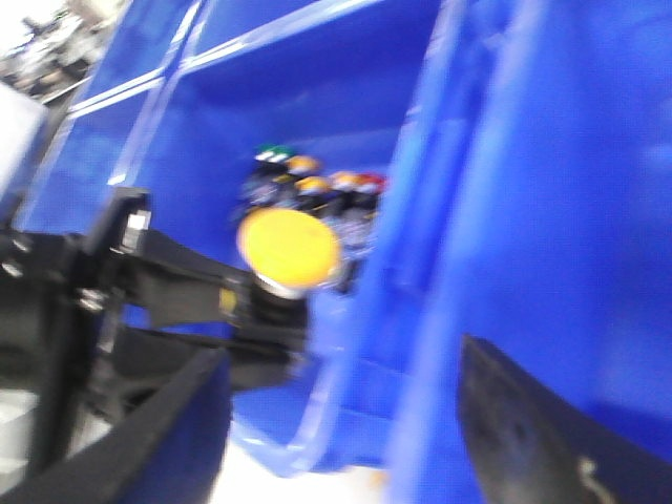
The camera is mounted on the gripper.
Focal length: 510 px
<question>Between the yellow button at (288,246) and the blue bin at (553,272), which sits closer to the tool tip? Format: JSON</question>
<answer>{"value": "yellow button"}</answer>
